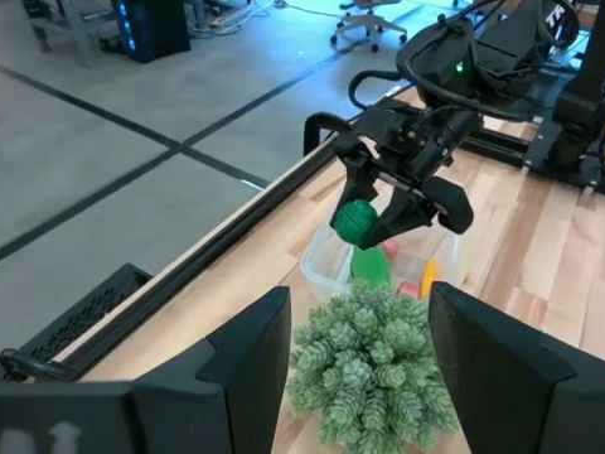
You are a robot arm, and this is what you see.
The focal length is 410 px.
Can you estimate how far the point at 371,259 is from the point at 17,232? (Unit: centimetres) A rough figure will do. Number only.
192
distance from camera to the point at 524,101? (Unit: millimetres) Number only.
431
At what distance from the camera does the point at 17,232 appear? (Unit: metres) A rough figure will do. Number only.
1.86
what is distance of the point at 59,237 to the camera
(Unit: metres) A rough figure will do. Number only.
1.83
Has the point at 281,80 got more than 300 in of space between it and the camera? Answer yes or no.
no
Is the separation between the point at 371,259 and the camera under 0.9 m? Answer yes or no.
yes
